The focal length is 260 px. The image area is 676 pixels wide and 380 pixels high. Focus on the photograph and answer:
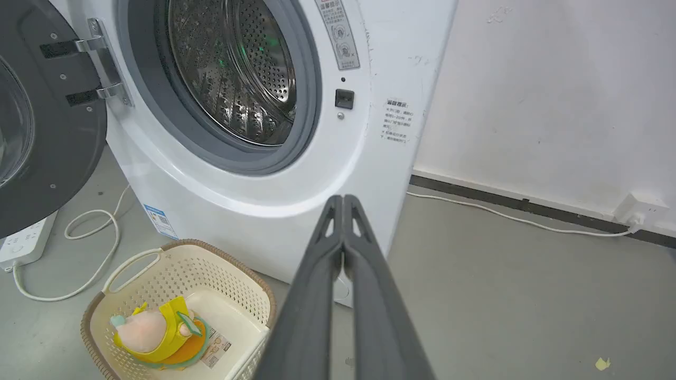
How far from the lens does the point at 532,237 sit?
0.778 m

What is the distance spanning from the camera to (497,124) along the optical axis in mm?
738

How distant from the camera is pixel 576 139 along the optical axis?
2.235ft

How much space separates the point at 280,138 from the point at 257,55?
14.1 centimetres

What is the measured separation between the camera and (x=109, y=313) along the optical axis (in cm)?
45.1

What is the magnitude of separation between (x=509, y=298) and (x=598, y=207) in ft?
1.509

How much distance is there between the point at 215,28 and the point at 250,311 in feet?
1.804

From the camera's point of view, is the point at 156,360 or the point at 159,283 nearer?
the point at 156,360

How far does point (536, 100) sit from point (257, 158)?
727 mm

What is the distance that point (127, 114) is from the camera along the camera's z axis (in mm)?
476

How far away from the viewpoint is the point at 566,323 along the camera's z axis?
58.1cm

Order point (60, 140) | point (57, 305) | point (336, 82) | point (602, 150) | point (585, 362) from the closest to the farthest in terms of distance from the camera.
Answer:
point (336, 82) → point (60, 140) → point (585, 362) → point (57, 305) → point (602, 150)

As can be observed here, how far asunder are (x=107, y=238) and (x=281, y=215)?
2.093 ft

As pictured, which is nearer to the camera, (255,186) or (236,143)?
(255,186)

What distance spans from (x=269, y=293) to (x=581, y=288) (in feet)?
2.613

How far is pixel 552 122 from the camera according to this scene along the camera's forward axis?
0.682m

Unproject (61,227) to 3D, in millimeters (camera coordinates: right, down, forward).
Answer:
(-845, 121, 760)

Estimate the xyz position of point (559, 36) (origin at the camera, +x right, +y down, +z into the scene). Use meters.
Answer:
(0.522, -0.353, 0.572)

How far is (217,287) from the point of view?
599mm

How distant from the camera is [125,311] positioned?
482mm

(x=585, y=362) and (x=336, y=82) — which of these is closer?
(x=336, y=82)

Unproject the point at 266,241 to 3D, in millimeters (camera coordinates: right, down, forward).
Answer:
(-140, 109, 526)

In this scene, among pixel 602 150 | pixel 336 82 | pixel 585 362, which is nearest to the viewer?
pixel 336 82
